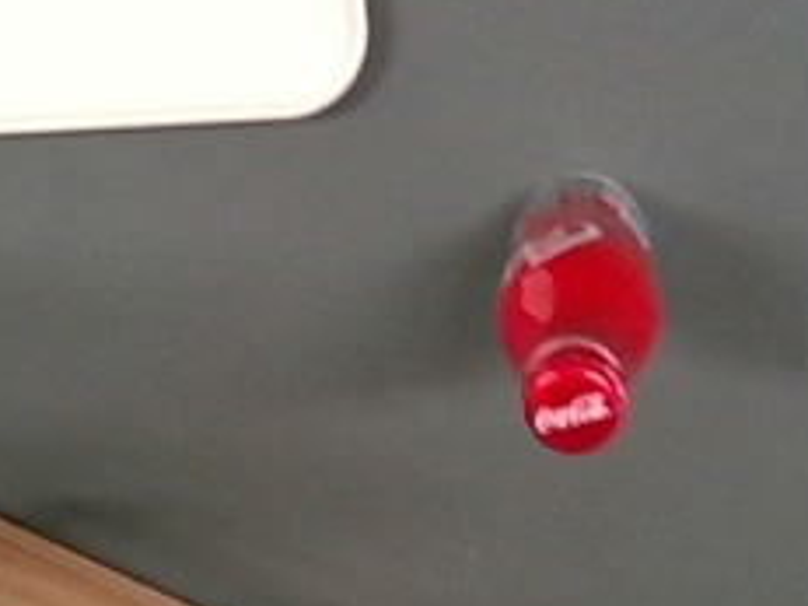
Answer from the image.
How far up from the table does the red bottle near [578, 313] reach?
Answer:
Its top is 183 millimeters up.
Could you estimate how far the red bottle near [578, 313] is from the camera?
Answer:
About 404 millimeters from the camera.
